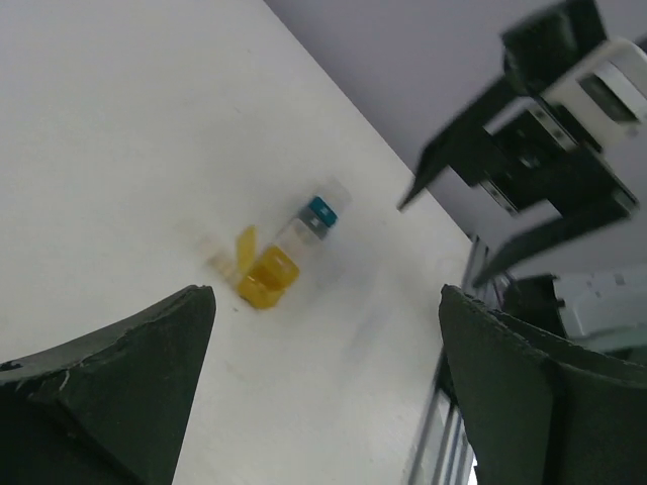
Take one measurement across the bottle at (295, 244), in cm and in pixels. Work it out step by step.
True span ≈ 4.4 cm
Endpoints: (280, 231), (309, 256)
Span in the image = √((309 − 280)² + (256 − 231)²) = 38 px
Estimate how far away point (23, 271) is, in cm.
27.0
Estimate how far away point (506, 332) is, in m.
0.10
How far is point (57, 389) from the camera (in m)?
0.06
